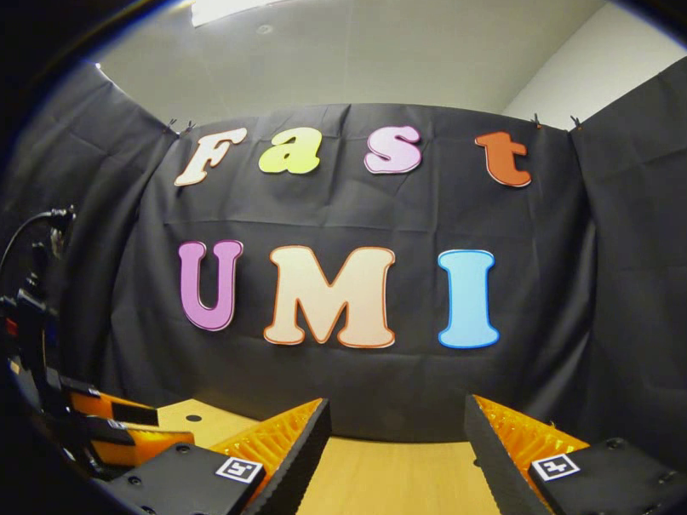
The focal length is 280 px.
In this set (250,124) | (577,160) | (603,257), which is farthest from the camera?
(250,124)

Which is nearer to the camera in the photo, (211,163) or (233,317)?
(233,317)

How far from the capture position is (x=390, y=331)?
0.714m

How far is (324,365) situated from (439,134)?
98.2 centimetres

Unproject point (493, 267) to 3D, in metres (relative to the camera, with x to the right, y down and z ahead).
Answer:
(0.442, 0.028, 0.718)

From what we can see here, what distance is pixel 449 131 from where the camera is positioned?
88.4 cm

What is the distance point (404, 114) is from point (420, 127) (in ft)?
0.357

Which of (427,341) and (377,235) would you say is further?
(377,235)

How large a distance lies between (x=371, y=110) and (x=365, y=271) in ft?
2.522

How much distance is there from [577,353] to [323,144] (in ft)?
4.120

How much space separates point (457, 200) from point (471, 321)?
1.425 feet

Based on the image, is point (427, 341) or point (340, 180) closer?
point (427, 341)

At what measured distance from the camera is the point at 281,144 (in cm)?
97.3

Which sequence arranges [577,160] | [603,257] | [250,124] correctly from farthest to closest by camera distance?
[250,124] → [577,160] → [603,257]

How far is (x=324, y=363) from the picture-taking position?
2.333 feet

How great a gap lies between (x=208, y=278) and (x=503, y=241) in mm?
953

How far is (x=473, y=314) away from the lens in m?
0.687

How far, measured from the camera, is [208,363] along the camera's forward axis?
0.751 m

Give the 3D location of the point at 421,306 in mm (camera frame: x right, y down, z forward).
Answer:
(217, 156, 722)

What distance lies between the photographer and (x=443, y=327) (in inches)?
27.29

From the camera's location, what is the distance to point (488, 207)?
776 mm

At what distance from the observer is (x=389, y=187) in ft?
2.776

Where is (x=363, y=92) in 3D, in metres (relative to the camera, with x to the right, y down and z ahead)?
(0.088, -1.758, 2.107)
